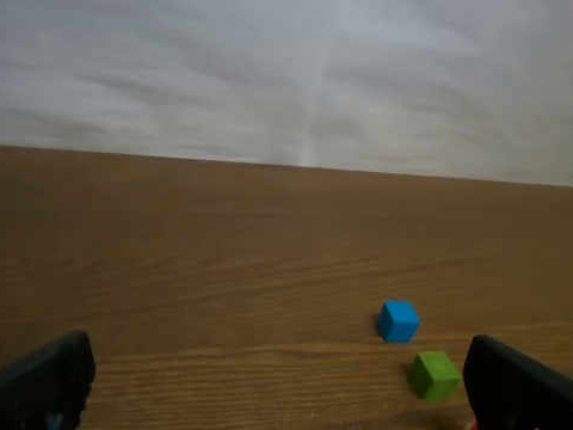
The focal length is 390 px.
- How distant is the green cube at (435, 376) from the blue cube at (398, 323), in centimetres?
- 5.7 cm.
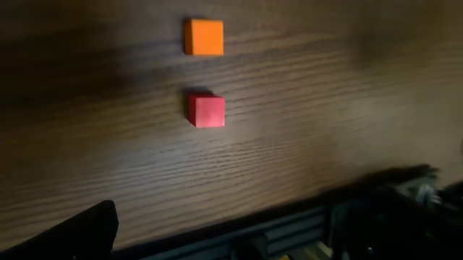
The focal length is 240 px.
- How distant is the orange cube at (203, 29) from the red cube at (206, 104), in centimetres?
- 5.8 cm.
